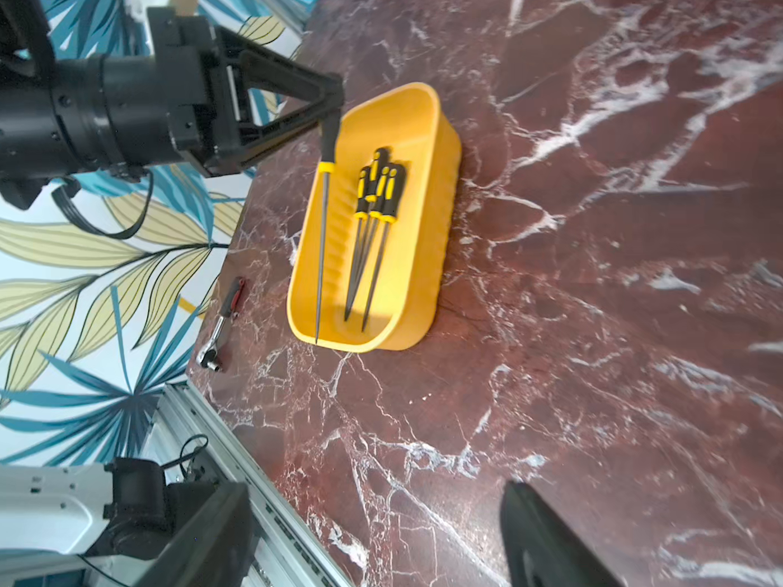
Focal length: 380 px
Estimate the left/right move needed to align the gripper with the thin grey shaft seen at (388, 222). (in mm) Right by 13 mm.
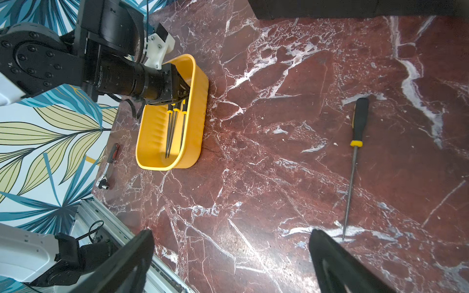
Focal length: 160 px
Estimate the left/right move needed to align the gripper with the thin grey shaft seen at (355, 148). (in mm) Right by 165 mm.
